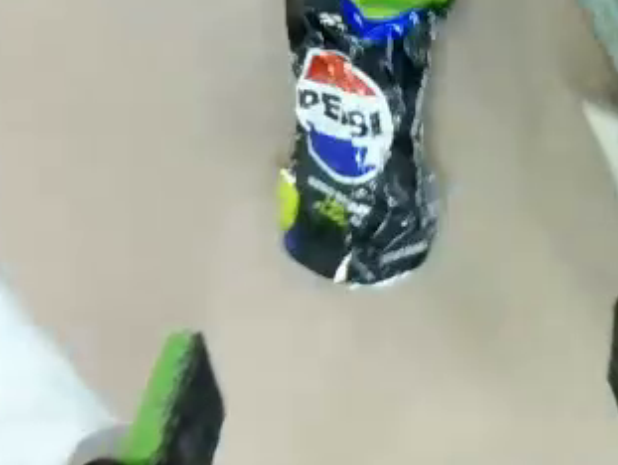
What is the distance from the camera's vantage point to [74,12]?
29.0 centimetres

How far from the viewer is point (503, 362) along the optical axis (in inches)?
12.84

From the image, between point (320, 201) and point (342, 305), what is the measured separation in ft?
0.282

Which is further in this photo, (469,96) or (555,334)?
(555,334)

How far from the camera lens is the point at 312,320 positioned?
33.7 centimetres

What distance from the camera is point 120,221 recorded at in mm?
335

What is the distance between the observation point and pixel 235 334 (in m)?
0.351

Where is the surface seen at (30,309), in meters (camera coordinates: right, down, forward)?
(-0.153, 0.044, 0.377)

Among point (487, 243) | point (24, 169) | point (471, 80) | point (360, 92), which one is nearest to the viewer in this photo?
point (360, 92)

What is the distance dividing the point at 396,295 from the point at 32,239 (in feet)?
0.608

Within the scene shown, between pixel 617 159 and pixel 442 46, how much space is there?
8.0cm

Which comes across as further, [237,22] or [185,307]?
[185,307]

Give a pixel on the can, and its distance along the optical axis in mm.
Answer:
(358, 98), 234 mm

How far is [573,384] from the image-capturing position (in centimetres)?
32.4

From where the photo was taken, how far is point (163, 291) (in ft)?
1.144

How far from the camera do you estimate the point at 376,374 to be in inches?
13.58

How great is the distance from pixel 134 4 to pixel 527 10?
0.520ft

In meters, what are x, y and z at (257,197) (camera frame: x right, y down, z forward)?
(-0.023, -0.015, 0.312)
